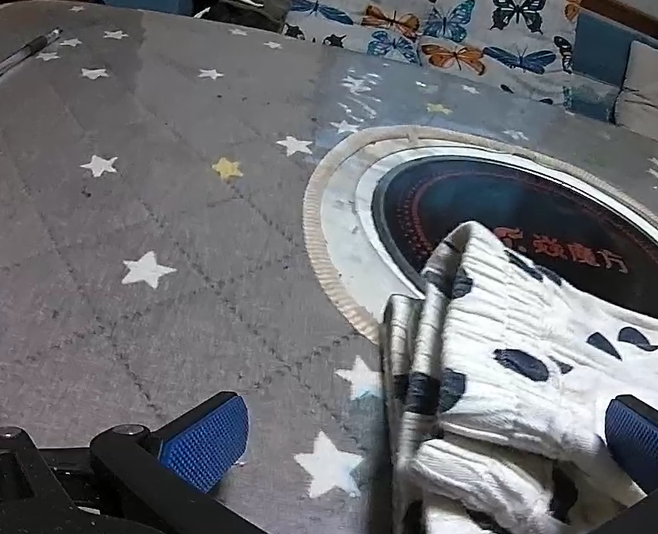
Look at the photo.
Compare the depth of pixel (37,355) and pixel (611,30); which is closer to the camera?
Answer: pixel (37,355)
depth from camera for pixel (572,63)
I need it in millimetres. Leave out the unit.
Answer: 1933
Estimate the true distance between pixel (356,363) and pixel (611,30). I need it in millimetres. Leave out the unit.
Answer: 2198
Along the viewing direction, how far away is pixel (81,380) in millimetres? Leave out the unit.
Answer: 190
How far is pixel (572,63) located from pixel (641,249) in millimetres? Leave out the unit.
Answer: 1879
